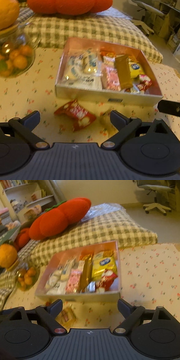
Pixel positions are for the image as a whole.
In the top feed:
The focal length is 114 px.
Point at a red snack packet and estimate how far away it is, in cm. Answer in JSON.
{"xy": [76, 115], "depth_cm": 19.3}
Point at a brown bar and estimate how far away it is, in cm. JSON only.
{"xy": [123, 71], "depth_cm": 26.8}
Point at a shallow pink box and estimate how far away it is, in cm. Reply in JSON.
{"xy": [108, 95], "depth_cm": 21.6}
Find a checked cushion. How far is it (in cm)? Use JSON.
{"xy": [83, 27], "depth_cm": 34.9}
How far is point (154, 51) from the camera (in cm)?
37.3
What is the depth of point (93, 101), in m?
0.241
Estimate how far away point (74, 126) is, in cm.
19.7
